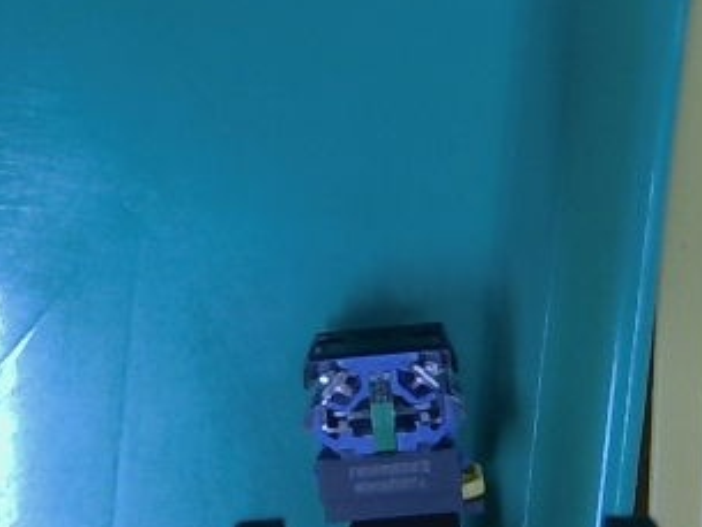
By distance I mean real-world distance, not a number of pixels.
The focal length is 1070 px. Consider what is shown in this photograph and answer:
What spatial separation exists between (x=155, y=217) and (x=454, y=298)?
0.078m

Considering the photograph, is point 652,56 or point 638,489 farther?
point 638,489

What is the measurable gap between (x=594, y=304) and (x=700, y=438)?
3.9cm

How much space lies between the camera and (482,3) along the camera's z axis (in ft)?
0.851

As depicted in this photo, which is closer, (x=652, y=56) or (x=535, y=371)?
(x=652, y=56)

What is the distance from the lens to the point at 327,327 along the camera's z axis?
0.893ft

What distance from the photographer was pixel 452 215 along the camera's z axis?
0.267m

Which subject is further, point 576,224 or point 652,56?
point 576,224

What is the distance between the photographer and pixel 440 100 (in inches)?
10.36

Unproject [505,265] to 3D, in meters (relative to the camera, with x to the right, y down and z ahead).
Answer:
(0.039, 0.001, 0.268)

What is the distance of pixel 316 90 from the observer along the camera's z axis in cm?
26.4

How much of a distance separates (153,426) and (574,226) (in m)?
0.117

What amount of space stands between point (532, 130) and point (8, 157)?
13.1cm

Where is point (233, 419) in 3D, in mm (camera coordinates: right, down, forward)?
(-30, 40, 276)

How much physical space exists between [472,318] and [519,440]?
0.033m

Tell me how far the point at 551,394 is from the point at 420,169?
6.4 cm

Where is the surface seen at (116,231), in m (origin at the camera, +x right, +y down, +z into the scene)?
(-0.059, -0.008, 0.271)

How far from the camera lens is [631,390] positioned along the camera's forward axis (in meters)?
0.247

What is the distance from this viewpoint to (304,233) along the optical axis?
0.883ft

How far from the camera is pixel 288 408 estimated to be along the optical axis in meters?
0.275

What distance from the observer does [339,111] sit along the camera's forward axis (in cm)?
26.5
